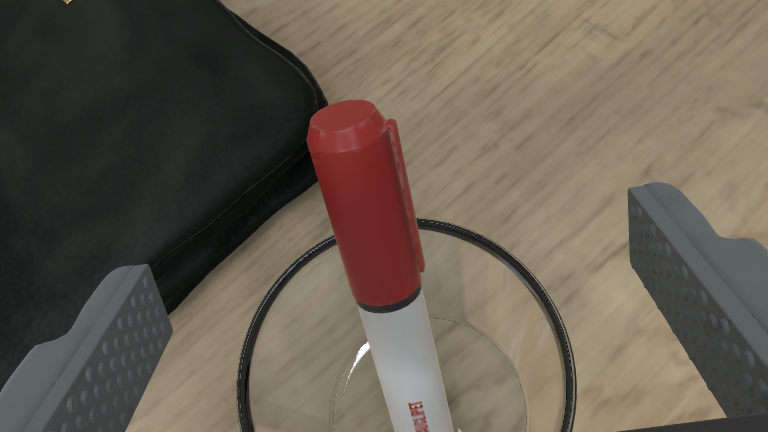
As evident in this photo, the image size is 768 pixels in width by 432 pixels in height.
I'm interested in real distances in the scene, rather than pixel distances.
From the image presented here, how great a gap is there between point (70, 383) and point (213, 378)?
14.2 cm

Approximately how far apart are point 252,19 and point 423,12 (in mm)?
79

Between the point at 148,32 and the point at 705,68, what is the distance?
223 mm

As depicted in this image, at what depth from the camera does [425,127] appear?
290 mm

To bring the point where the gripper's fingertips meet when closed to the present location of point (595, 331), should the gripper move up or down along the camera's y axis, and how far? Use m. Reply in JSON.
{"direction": "down", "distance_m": 0.030}

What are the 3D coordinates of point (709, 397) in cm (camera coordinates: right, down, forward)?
(11.0, 6.2, 23.7)

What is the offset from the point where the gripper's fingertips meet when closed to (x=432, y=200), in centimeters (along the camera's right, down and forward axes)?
(1.8, -1.7, 11.3)

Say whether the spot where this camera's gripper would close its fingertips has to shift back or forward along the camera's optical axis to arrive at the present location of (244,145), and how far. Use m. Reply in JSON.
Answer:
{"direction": "forward", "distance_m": 0.083}

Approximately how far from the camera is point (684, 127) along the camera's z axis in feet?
0.900

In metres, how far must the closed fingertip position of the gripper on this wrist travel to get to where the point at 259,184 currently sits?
0.106

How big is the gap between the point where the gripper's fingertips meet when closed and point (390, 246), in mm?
7

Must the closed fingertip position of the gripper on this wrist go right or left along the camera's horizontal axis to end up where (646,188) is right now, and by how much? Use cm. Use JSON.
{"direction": "right", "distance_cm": 5.6}

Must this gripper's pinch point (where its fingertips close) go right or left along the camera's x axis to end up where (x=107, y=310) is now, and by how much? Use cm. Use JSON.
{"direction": "left", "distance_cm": 5.9}

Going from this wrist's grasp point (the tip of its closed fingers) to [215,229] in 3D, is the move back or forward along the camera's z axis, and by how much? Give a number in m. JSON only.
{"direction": "forward", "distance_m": 0.089}

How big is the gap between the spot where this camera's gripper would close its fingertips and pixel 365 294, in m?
0.010

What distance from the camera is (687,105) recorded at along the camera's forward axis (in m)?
0.278

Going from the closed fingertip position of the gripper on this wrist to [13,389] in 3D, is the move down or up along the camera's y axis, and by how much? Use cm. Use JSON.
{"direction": "down", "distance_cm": 2.0}

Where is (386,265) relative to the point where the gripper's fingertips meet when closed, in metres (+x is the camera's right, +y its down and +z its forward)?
(0.000, 0.000, -0.004)

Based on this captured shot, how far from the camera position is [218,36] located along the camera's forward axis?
0.877 feet

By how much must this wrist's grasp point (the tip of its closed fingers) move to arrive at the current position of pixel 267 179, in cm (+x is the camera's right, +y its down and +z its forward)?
(-4.4, -2.4, 9.4)
